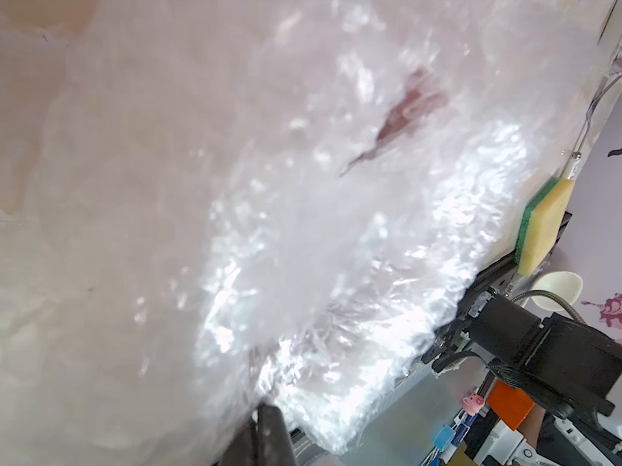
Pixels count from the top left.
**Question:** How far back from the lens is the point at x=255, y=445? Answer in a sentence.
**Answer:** The camera depth at the point at x=255, y=445 is 8 centimeters.

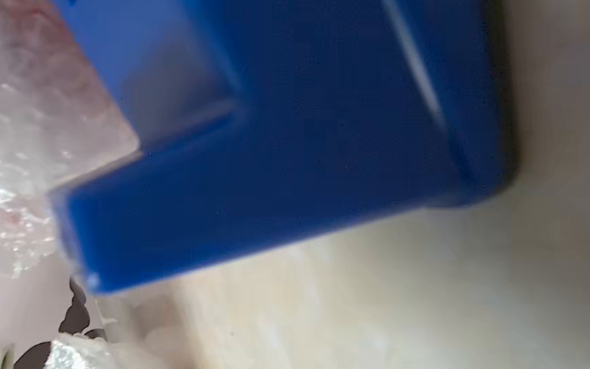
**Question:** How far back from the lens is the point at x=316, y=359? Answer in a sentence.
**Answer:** The camera depth at the point at x=316, y=359 is 15 centimeters.

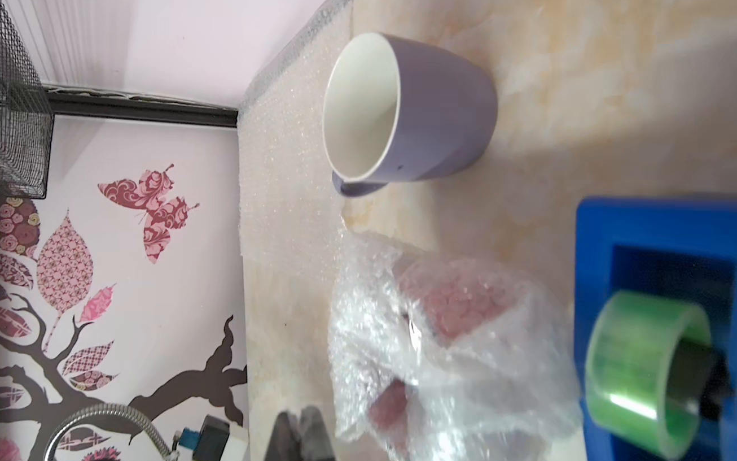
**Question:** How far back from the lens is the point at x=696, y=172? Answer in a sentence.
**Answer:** The camera depth at the point at x=696, y=172 is 19 centimeters.

